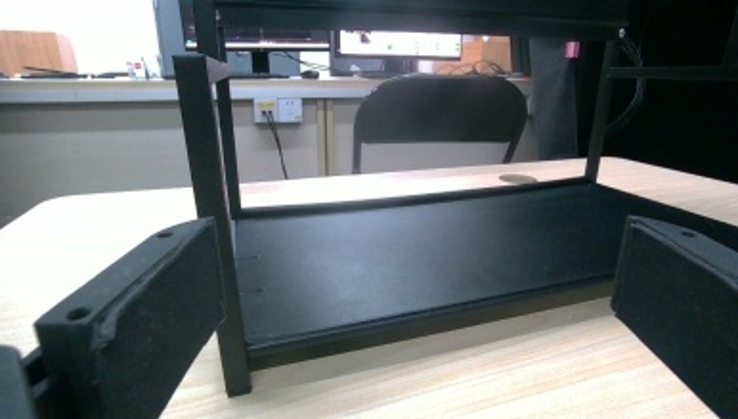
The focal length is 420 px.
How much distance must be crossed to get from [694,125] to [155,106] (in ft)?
5.909

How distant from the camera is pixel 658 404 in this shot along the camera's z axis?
7.35 inches

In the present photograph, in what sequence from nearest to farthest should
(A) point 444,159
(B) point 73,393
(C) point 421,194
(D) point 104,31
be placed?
(B) point 73,393 < (C) point 421,194 < (A) point 444,159 < (D) point 104,31

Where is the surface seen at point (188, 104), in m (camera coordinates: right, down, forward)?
(-0.061, -0.036, 0.141)

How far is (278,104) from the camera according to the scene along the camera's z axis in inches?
59.97

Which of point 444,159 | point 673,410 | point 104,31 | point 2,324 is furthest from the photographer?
point 104,31

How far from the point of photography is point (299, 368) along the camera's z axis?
0.711 ft

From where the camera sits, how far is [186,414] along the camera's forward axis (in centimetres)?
18.8

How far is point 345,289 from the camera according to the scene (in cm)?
25.6

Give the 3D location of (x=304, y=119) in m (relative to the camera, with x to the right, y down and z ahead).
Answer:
(-0.239, -0.338, 1.565)

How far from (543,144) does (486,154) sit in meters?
0.295

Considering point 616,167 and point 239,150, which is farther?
point 239,150

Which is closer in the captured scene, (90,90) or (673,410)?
(673,410)

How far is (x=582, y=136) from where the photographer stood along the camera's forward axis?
5.087 ft

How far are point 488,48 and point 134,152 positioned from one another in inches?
66.72

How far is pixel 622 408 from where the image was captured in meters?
0.186

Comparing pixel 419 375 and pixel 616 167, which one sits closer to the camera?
pixel 419 375

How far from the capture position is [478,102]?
105.5 centimetres

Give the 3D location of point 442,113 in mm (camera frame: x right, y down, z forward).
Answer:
(191, -247, 1069)

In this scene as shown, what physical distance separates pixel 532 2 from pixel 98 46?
3.646m

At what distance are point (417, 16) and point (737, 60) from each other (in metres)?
0.298

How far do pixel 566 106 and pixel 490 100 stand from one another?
0.580m

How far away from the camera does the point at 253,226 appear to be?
36.0cm
